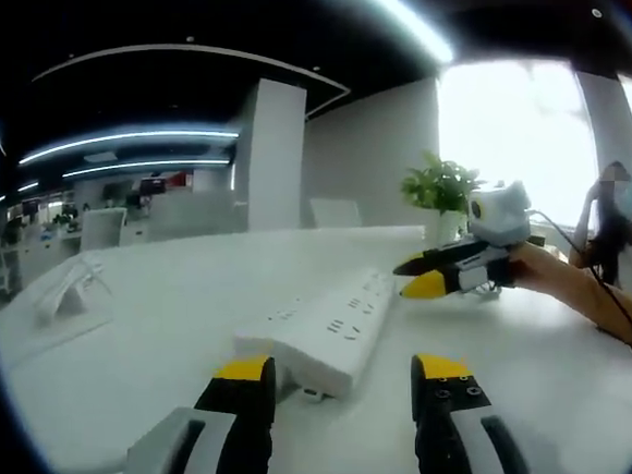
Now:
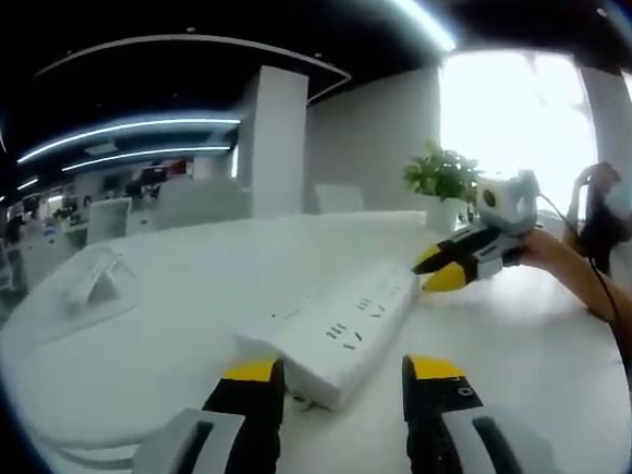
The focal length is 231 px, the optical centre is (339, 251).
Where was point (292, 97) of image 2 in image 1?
[290, 111]
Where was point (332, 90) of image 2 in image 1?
[331, 105]
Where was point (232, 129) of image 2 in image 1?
[231, 142]
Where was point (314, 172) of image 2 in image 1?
[312, 187]
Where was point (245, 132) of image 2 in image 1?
[243, 145]
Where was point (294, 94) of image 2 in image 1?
[292, 108]
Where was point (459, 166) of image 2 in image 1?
[458, 177]
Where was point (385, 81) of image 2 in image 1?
[383, 94]
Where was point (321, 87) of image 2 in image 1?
[320, 101]
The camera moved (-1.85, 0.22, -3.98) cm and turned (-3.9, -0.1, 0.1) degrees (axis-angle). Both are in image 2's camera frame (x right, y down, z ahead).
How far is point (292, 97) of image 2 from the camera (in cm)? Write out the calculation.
In image 1: (290, 111)
Lens distortion: too large to triangulate
Estimated depth ≈ 215.4 cm
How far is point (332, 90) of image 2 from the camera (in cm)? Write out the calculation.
In image 1: (331, 105)
Lens distortion: too large to triangulate
Estimated depth ≈ 257.5 cm
